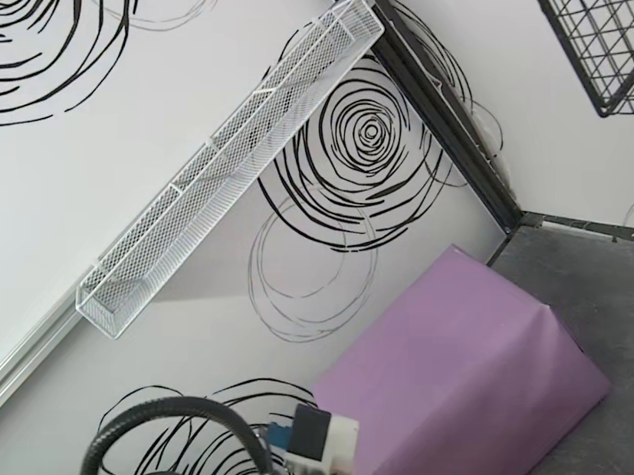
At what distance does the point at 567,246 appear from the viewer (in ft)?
2.257

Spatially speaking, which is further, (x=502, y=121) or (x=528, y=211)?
(x=528, y=211)

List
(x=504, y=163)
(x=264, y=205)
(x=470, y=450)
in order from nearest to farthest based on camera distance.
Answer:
(x=470, y=450) < (x=264, y=205) < (x=504, y=163)

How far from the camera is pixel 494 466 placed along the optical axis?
50.3 centimetres

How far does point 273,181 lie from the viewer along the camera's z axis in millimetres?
683

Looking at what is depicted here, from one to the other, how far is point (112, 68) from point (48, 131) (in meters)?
0.098

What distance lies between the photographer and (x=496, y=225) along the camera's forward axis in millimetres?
841

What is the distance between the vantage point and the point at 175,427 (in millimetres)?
675

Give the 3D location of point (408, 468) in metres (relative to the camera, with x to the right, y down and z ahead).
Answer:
(0.080, 0.191, 0.477)

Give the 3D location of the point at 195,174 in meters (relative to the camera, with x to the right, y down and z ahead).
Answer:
(-0.145, -0.071, 0.596)

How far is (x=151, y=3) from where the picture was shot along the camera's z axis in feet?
1.919

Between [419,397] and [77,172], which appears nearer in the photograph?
[419,397]

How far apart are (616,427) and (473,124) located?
0.432 meters

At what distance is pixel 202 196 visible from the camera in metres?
0.575

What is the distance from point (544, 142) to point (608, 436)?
1.136 ft

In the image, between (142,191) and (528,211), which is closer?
(142,191)

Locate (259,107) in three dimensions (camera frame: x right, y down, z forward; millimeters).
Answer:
(-69, -143, 591)

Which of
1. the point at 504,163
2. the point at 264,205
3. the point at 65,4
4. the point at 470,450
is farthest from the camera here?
the point at 504,163

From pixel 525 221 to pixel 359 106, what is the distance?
0.308 m

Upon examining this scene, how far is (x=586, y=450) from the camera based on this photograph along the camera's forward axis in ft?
1.665

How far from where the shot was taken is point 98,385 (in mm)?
626

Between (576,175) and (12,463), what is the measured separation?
0.769 metres

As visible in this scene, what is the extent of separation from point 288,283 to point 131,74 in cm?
32.2
